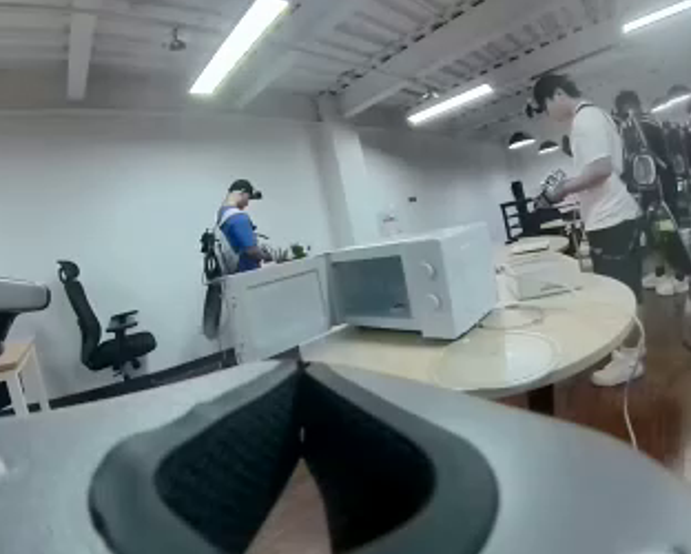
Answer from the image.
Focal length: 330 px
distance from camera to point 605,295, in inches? Approximately 30.2 in.
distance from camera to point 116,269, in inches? Approximately 94.7 in.
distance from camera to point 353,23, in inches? Approximately 91.9 in.
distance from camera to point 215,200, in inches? Approximately 117.4 in.
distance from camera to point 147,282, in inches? Approximately 102.0 in.
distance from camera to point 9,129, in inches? Approximately 66.4 in.
